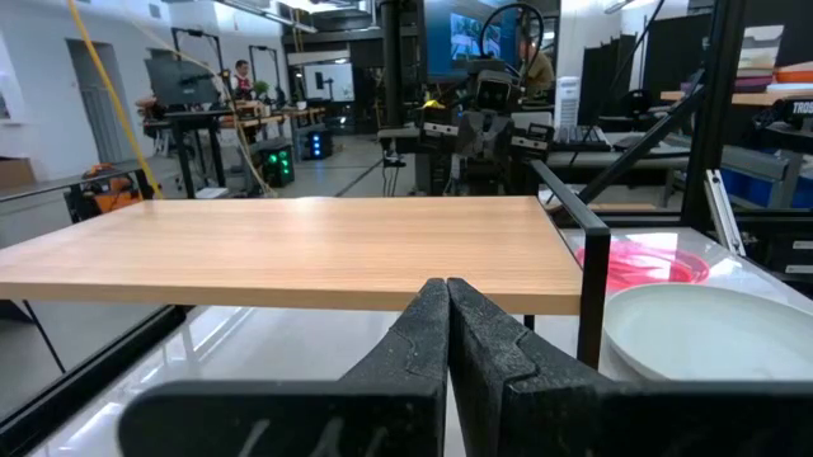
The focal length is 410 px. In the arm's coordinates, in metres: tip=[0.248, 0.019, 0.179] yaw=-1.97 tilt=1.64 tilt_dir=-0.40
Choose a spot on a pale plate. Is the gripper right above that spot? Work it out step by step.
Pale plate: at (687, 330)
Where the gripper would land: (451, 439)
Offset right in the picture ~ 0.260 m
Offset up in the picture ~ 0.270 m
Picture right, in the arm's axes = (cos(yaw), sin(yaw)) = (cos(-1.97), sin(-1.97)) = (-0.389, -0.921)
Picture up, in the arm's axes = (-sin(yaw), cos(yaw)) = (0.921, -0.389)
Move = offset right * picture right + offset up * picture up = 0.260 * (-0.389, -0.921) + 0.270 * (0.921, -0.389) = (0.148, -0.344) m
Goal = tip + move = (0.248, 0.019) + (0.148, -0.344) = (0.396, -0.325) m
Length of the move = sqrt(0.148**2 + (-0.344)**2) = 0.374 m
Lined up (within 0.02 m)? 0.374 >= 0.02, so no
